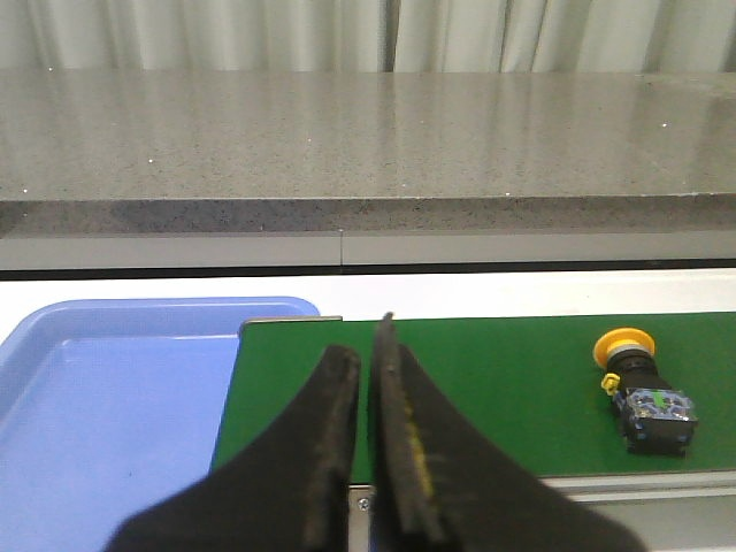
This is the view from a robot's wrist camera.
Depth comparison between the spot at x=493, y=481 and the spot at x=47, y=476: which is farther?
Answer: spot at x=47, y=476
what is distance of the spot at x=715, y=363 to the camera
I need it in centimetres.
Answer: 39.4
Where along the depth axis is the spot at x=535, y=196, counting from the camera? I need it in centimetres.
Answer: 59.7
